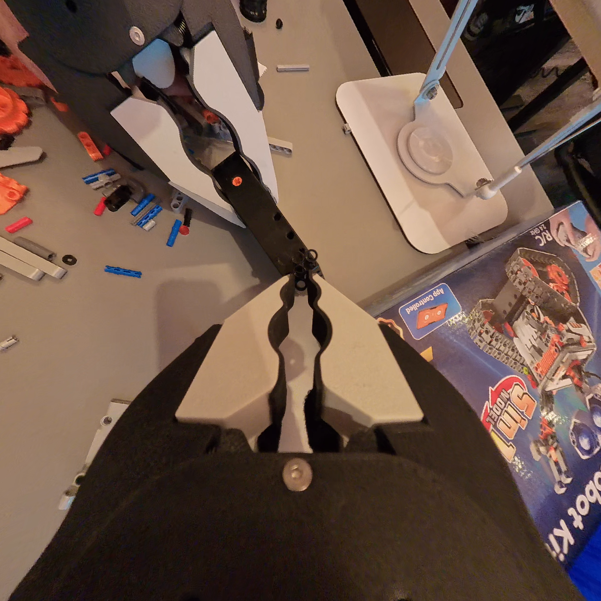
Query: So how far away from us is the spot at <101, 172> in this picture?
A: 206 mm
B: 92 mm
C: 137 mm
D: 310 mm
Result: A
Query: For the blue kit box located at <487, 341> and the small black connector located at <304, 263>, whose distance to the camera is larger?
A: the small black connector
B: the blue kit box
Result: B
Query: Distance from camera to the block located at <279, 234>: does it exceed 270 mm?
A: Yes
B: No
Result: B
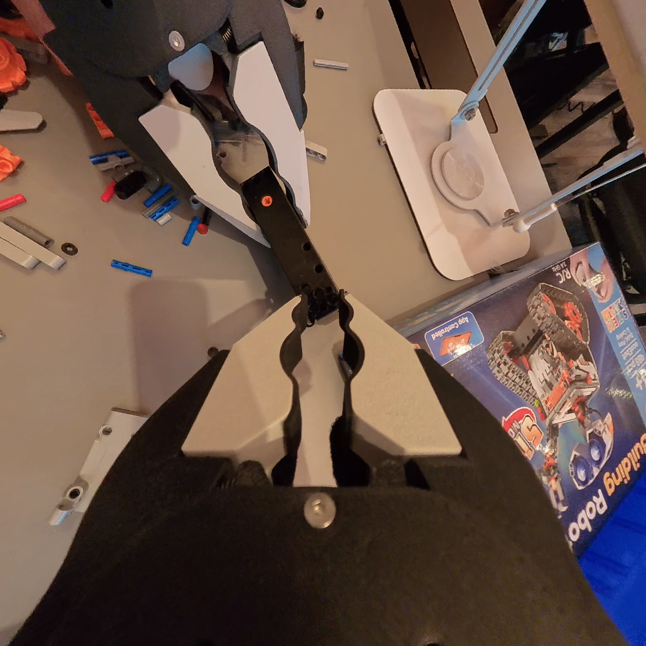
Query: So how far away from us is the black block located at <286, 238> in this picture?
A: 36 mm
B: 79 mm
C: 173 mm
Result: C
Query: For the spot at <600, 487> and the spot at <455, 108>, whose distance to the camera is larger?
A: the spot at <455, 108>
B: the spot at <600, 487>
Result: A
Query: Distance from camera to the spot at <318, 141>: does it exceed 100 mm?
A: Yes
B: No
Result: A
